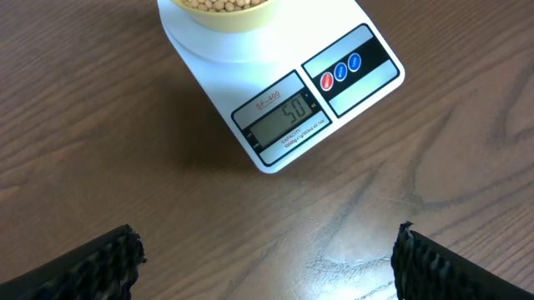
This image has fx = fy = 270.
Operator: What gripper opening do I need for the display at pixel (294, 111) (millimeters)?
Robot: Close to 20 millimeters.
